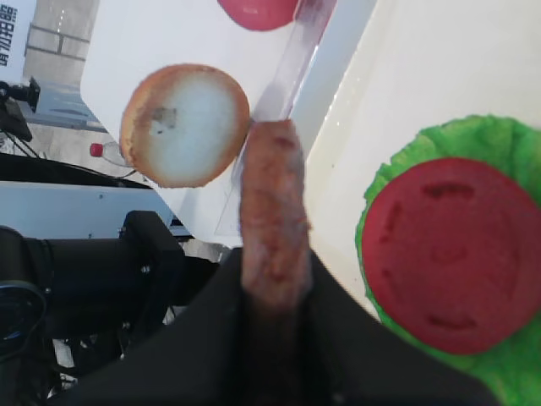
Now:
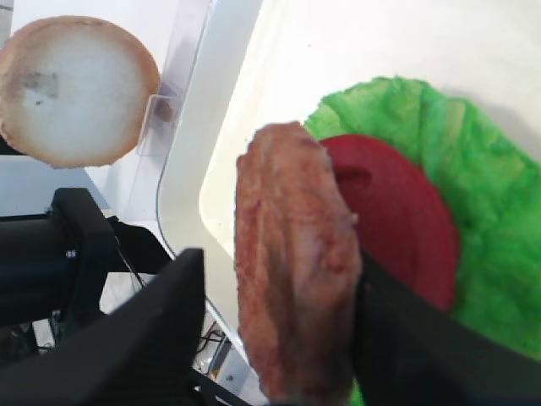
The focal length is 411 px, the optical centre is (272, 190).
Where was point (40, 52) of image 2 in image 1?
[167, 91]
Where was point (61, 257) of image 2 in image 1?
[136, 272]
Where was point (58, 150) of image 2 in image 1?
[168, 172]
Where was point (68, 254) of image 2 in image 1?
[143, 269]
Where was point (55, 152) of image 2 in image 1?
[165, 174]
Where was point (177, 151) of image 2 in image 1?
hidden
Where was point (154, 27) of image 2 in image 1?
[241, 72]
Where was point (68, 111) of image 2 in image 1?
[180, 139]
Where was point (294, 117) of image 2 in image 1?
[381, 146]
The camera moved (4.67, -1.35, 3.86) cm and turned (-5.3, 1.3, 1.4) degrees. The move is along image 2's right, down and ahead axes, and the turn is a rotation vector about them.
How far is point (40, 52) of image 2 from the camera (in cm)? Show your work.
Same point in image 1: (167, 91)
Lens distortion: small
Corrected for the turn = (167, 91) rotated by (5.3, -1.3, -1.4) degrees = (151, 52)
Parallax in x = 151 - 40 = 111 px
Pixels from centre = 151 - 272 = -121 px
Depth = (focal length * move right - pixels from centre * move ahead) / parallax = (411 * 4.67 - (-121) * 3.86) / 111 = (1919.37 - (-467.06)) / 111 = 2386.43 / 111 = 21.5 cm
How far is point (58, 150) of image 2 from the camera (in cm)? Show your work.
Same point in image 1: (168, 172)
Lens distortion: small
Corrected for the turn = (168, 172) rotated by (5.3, -1.3, -1.4) degrees = (156, 136)
Parallax in x = 156 - 58 = 98 px
Pixels from centre = 156 - 272 = -116 px
Depth = (focal length * move right - pixels from centre * move ahead) / parallax = (411 * 4.67 - (-116) * 3.86) / 98 = (1919.37 - (-447.76)) / 98 = 2367.13 / 98 = 24.2 cm
